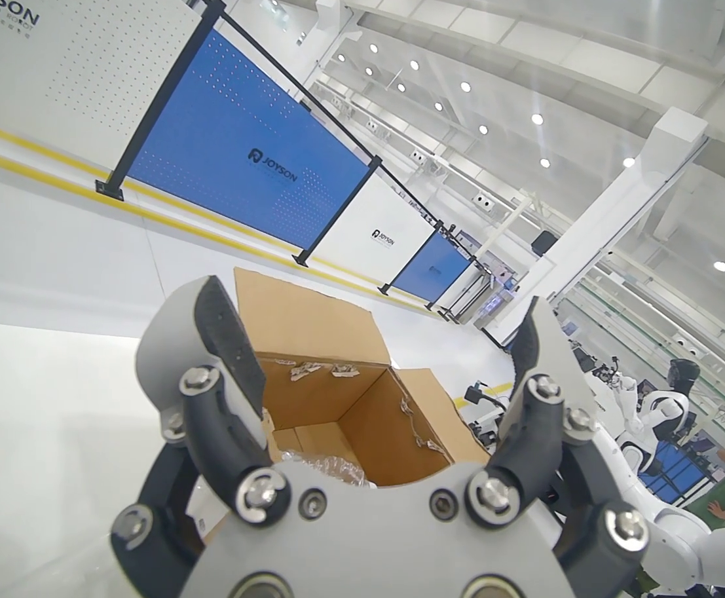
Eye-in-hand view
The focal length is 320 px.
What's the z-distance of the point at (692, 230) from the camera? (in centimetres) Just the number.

639

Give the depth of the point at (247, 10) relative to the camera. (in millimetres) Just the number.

7801

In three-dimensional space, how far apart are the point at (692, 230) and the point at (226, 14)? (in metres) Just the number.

9.69

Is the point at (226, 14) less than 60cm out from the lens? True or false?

false

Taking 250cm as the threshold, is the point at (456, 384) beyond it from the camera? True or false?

true

